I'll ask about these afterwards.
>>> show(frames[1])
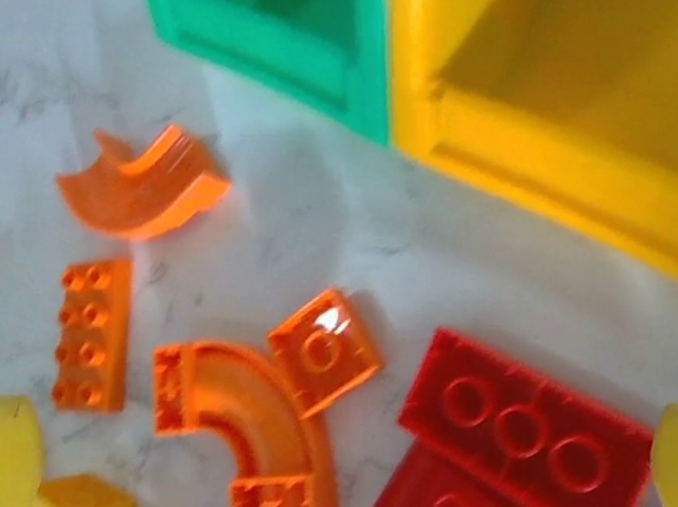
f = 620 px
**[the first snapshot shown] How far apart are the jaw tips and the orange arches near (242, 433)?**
approx. 0.137m

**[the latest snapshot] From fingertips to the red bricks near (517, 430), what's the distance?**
approx. 0.093m

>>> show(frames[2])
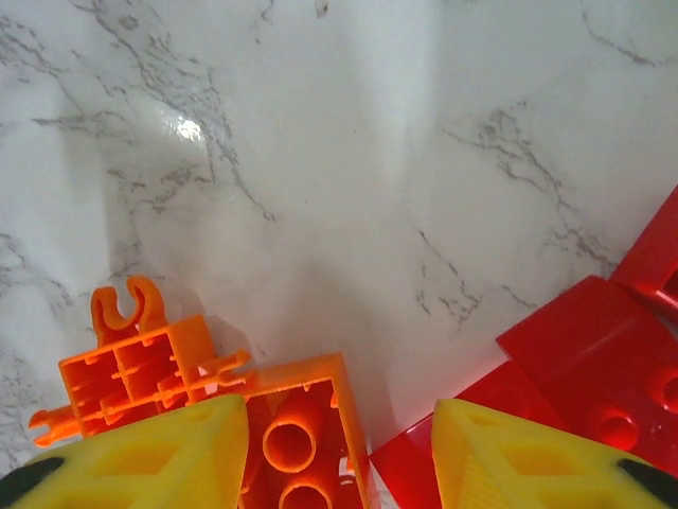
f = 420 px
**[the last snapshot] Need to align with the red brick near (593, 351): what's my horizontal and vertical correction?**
right: 0.060m and up: 0.010m

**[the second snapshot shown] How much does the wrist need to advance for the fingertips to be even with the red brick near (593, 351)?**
approx. 0.012m

